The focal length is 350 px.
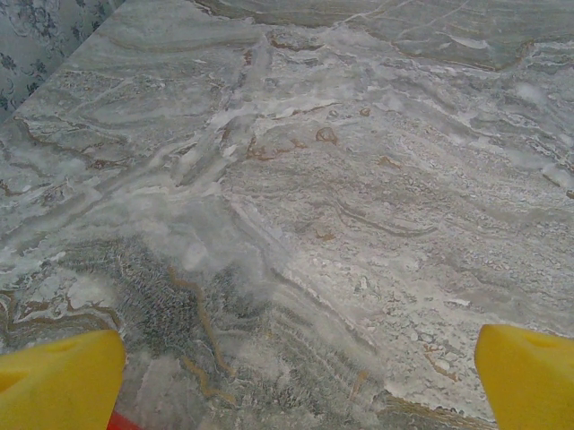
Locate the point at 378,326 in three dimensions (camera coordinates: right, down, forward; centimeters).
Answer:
(3.7, 4.7, 15.0)

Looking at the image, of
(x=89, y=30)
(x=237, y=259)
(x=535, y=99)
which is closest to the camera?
(x=237, y=259)

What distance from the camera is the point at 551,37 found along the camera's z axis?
0.271 metres

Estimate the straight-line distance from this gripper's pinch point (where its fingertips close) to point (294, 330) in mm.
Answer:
60

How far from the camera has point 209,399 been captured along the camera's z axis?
0.138 m

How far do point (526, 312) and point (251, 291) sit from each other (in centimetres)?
12.0

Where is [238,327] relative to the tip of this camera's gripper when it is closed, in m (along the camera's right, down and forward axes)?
(-0.025, 0.014, 0.061)

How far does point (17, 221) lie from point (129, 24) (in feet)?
0.759

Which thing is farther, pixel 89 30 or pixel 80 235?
pixel 89 30

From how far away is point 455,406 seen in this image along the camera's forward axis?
130 mm

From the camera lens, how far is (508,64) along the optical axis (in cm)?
25.4

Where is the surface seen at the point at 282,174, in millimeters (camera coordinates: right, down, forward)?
(-5, -24, 207)

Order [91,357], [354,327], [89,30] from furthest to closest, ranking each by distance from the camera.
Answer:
[89,30]
[354,327]
[91,357]

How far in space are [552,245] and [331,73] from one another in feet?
0.597

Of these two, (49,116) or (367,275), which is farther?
(49,116)

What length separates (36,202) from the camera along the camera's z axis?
208 millimetres

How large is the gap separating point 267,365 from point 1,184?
0.674 ft

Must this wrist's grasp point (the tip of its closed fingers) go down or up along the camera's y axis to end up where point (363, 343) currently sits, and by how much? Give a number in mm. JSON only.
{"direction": "down", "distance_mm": 18}

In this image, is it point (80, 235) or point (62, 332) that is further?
point (80, 235)

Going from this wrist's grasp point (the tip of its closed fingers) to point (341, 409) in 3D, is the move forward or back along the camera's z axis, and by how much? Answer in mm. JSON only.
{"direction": "forward", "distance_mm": 39}

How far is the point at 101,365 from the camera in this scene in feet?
0.277

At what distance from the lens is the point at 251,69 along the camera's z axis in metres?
0.274

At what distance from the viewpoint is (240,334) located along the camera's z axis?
0.152 metres

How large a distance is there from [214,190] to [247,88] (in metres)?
0.099

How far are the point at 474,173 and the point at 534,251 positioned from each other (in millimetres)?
53

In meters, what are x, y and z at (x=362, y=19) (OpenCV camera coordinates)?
(0.063, -0.174, 0.309)

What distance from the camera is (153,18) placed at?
0.339 metres
